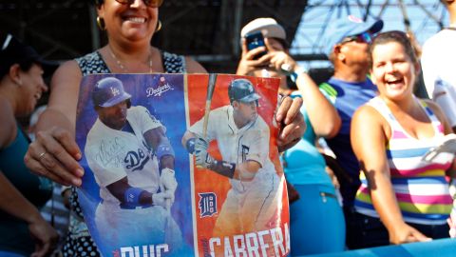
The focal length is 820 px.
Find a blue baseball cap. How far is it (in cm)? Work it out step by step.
Pixel: (348, 30)
Edges: (323, 39), (381, 20)
Size in the image = √((381 - 323)² + (39 - 20)²) = 61 px
True size ≈ 25.8 cm
Depth = focal length · true size / size in the image = 820 · 25.8 / 61 = 346.8 cm
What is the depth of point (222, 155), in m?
2.20
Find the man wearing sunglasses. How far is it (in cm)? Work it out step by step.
Pixel: (349, 97)
Edges: (347, 244), (351, 15)
Size in the image = √((351 - 347)² + (244 - 15)²) = 229 px
True size ≈ 94.0 cm
Depth = focal length · true size / size in the image = 820 · 94.0 / 229 = 336.6 cm
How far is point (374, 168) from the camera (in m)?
2.80
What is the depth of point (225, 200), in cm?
219.1
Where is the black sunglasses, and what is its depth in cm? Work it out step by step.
Pixel: (359, 38)
Edges: (339, 43), (371, 37)
Size in the image = √((371 - 339)² + (43 - 37)²) = 33 px
True size ≈ 13.7 cm
Depth = focal length · true size / size in the image = 820 · 13.7 / 33 = 340.4 cm
